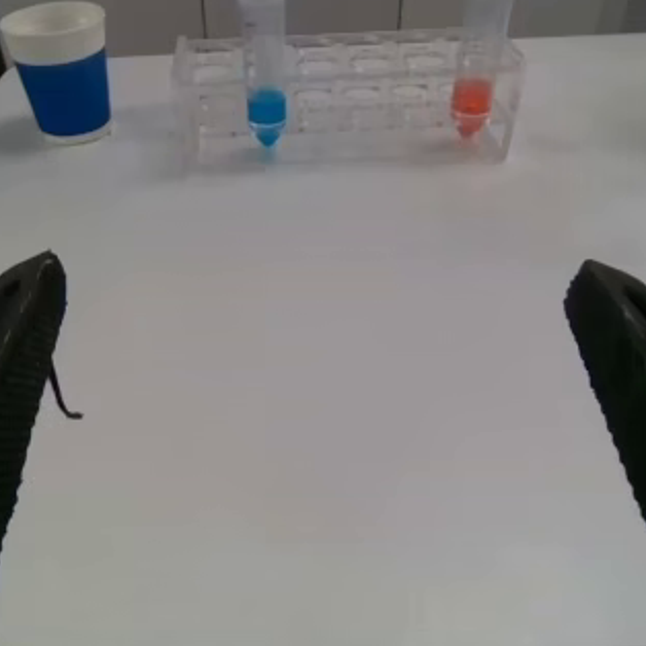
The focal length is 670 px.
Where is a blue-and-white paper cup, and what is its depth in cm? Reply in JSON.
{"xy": [52, 33], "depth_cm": 46.8}
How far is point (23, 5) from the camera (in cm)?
122.2
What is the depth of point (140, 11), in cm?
129.8
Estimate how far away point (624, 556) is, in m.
0.255
